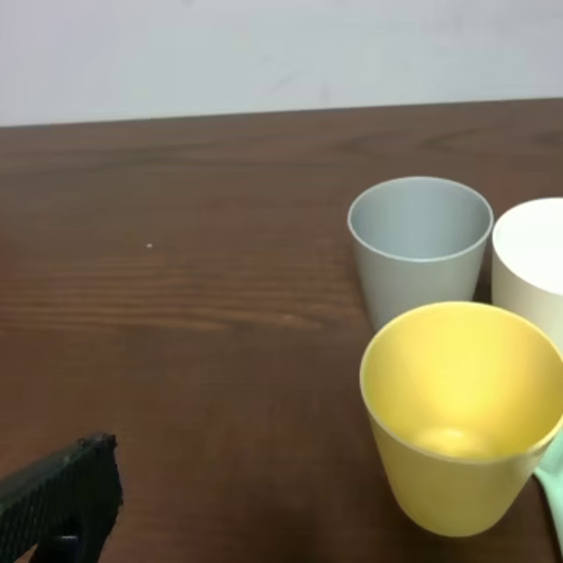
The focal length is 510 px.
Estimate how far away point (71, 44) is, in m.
0.546
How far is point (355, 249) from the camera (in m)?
0.266
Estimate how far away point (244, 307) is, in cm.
34.4
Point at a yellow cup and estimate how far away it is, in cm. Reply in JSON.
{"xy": [466, 382], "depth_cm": 23.8}
